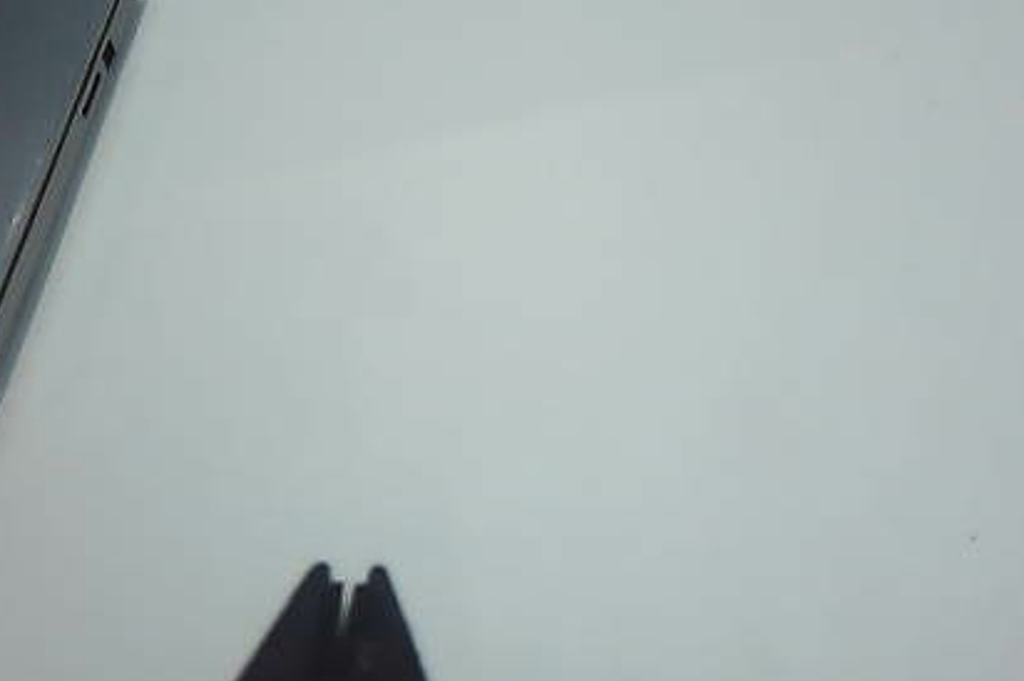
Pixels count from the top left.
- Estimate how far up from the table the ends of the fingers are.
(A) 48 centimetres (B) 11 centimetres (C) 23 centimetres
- B
